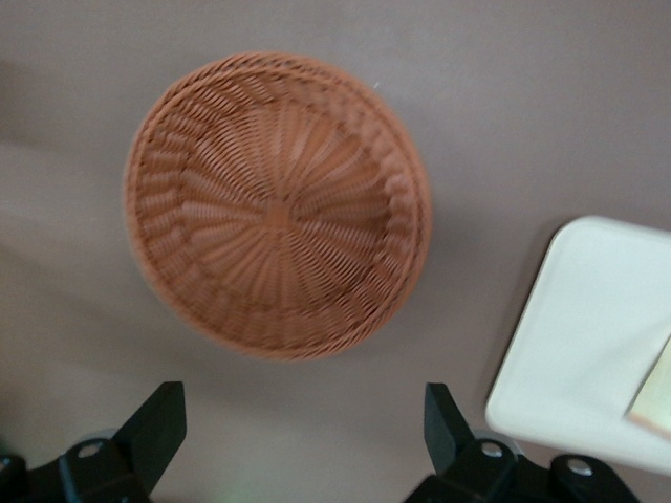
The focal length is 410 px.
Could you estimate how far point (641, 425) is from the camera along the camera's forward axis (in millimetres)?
471

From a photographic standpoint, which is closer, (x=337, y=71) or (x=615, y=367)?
(x=337, y=71)

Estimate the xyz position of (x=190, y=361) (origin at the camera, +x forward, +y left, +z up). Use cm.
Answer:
(50.5, 18.5, -13.0)

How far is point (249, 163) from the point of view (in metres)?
0.411

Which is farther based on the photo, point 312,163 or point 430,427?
point 312,163

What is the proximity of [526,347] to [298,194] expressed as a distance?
303 mm

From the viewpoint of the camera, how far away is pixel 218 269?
449mm

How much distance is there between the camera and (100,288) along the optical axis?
486 millimetres

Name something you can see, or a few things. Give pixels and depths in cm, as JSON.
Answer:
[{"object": "basket", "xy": [278, 204], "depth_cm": 42.0}]

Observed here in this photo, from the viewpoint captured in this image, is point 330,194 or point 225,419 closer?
point 330,194

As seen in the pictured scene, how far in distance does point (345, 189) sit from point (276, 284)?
0.131 metres

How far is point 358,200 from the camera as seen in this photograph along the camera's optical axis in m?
0.410

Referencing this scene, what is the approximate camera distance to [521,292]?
43.7 centimetres

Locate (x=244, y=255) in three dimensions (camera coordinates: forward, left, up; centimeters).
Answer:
(44.2, 10.2, 0.2)

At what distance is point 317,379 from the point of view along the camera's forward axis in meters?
0.496

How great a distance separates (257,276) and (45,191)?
10.16 inches

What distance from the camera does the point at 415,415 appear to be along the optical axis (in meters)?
0.498

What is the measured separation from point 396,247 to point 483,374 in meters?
0.198
